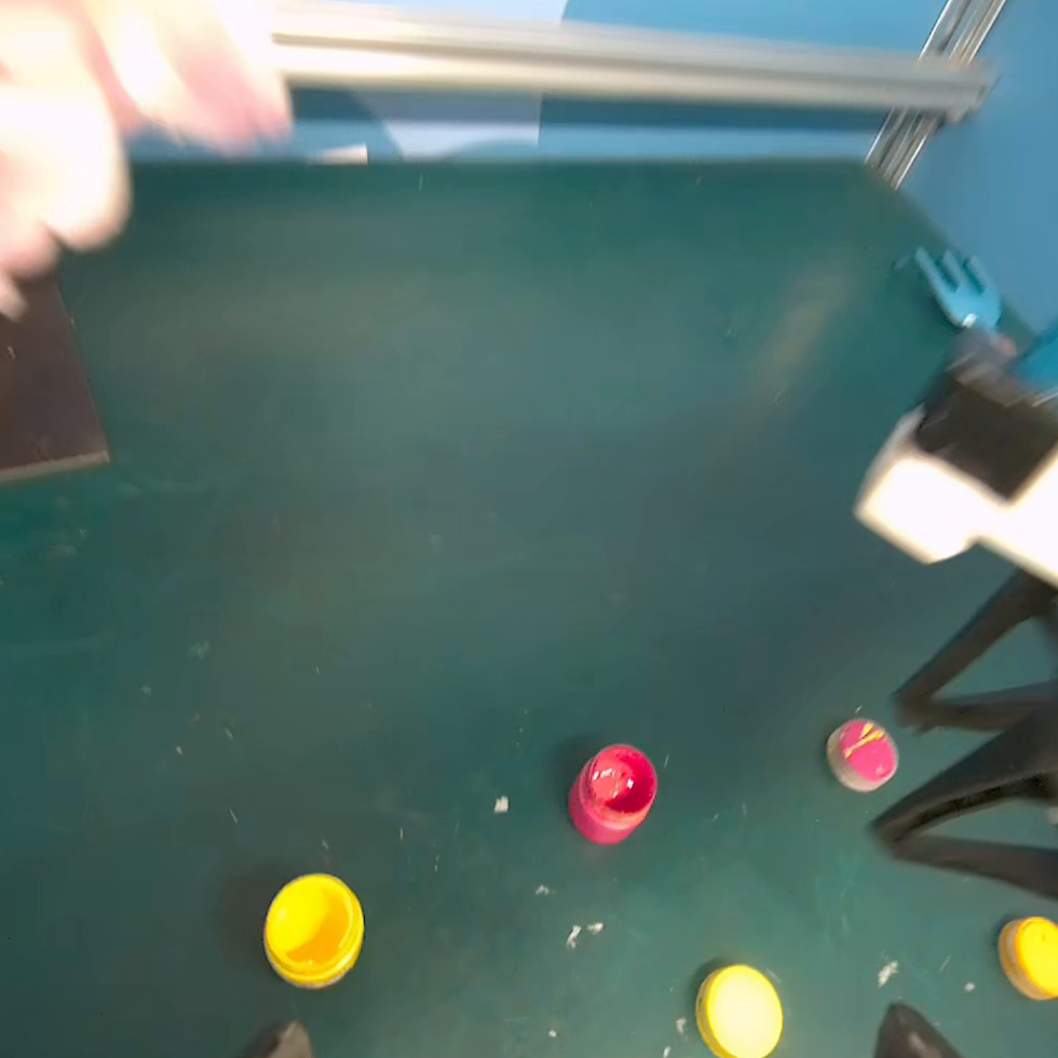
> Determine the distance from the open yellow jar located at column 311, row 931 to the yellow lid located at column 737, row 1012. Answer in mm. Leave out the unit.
167
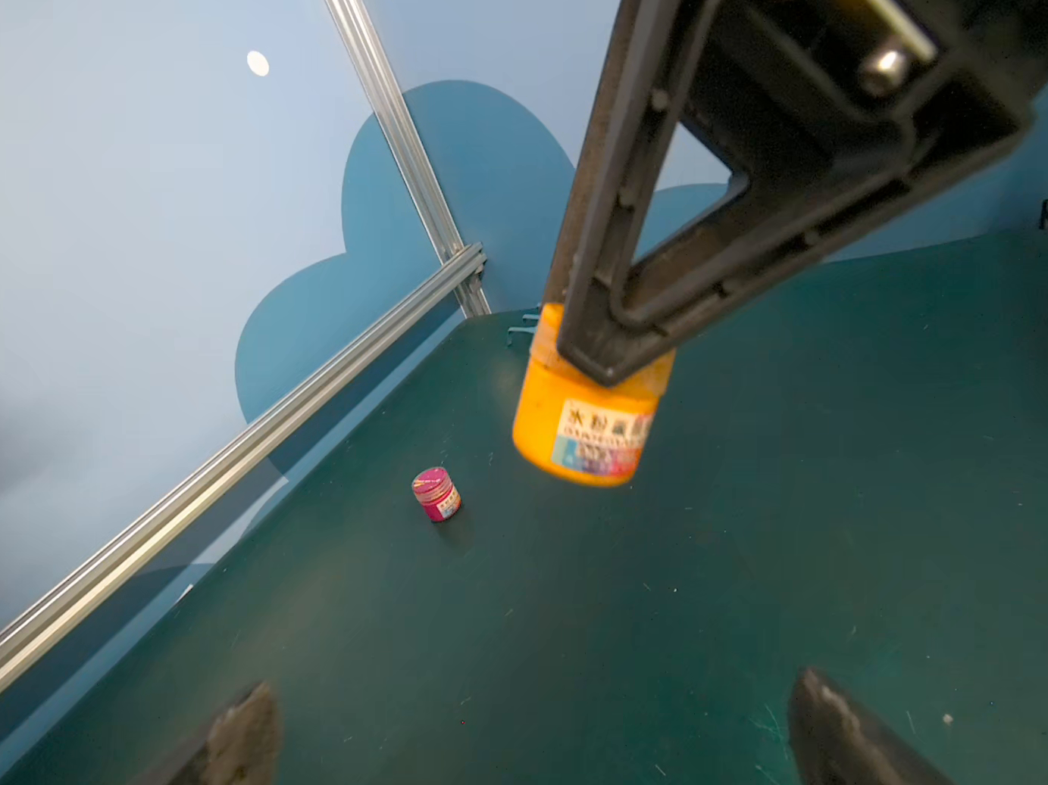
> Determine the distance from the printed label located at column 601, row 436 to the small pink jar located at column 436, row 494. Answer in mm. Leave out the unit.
354
